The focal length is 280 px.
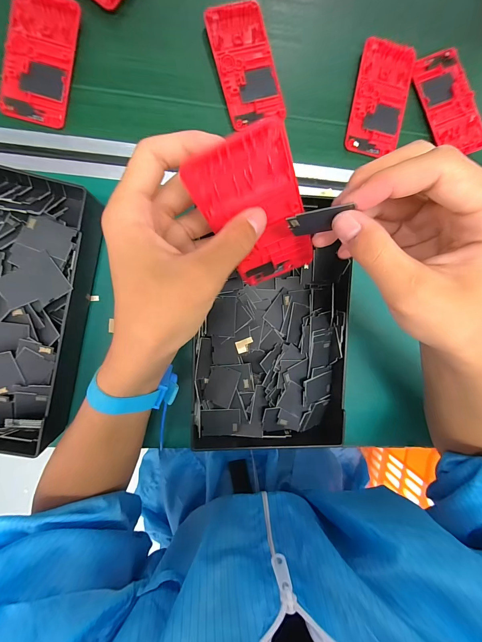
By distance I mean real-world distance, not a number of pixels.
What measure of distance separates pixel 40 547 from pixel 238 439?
0.179m

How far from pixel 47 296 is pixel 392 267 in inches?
11.02

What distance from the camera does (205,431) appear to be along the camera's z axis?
0.992 feet

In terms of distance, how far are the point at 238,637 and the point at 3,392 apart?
0.270 meters

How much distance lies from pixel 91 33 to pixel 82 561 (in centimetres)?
48.9

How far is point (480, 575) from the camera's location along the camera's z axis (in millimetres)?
171

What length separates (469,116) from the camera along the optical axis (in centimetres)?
33.8

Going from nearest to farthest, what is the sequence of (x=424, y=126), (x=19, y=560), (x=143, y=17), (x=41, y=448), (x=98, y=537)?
(x=19, y=560) → (x=98, y=537) → (x=41, y=448) → (x=143, y=17) → (x=424, y=126)

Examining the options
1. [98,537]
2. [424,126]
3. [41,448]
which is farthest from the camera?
[424,126]

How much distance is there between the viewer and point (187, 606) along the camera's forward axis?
18.5 cm

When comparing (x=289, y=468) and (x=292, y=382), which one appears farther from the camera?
(x=289, y=468)

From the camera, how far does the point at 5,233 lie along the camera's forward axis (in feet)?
0.828

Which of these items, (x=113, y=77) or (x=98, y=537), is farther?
(x=113, y=77)

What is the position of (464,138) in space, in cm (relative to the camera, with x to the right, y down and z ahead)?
(27.2, -22.2, 34.4)

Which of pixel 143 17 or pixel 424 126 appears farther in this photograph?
pixel 424 126

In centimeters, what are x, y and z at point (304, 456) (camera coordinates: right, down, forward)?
(8.8, 18.7, 38.9)

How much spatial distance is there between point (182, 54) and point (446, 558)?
0.499m

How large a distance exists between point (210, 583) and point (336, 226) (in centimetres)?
25.7

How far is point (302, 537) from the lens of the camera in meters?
0.237

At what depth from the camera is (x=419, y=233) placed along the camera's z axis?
0.637 feet

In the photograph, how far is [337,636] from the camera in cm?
18.0

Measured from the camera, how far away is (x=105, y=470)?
0.253 metres

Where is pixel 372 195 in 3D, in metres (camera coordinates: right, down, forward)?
(0.071, -0.068, 0.152)
